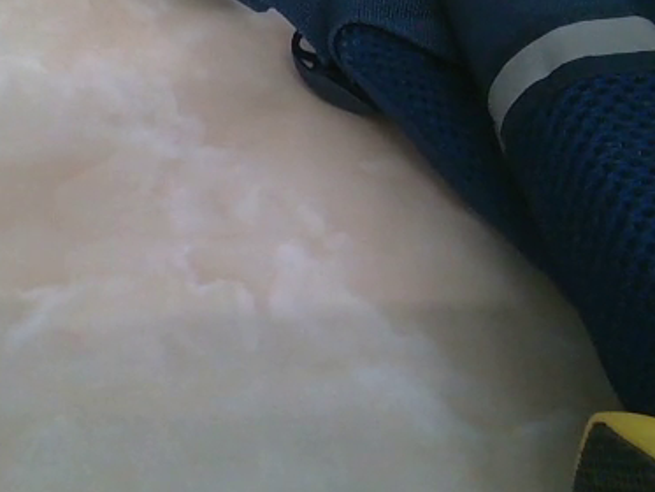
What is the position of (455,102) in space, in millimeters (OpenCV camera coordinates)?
(32, -37, 181)

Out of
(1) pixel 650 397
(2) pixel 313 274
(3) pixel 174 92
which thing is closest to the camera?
(1) pixel 650 397

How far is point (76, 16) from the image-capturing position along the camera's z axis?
0.699 ft

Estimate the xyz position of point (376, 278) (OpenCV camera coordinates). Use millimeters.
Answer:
(12, 8, 177)

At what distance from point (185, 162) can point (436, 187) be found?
0.228ft

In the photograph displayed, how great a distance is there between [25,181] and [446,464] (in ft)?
0.41

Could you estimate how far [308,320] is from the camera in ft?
0.55

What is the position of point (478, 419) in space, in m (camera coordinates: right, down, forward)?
(0.033, 0.038, 0.161)

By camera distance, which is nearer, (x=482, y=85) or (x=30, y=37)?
(x=482, y=85)

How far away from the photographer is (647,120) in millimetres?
142

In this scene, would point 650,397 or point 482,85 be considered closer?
point 650,397

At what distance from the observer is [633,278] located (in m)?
0.13

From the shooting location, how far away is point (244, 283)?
170 millimetres

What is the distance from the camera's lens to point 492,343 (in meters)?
0.17

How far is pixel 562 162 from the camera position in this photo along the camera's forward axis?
5.71 inches

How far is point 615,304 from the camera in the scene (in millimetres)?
135

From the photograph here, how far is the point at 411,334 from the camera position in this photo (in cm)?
17.0

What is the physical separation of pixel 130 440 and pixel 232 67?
0.12 metres

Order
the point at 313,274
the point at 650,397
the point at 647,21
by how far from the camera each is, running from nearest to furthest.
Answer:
the point at 650,397 → the point at 647,21 → the point at 313,274

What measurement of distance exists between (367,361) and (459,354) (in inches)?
0.86

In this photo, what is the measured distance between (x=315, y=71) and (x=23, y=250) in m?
0.10

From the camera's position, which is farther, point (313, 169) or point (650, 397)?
point (313, 169)

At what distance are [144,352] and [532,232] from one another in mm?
97
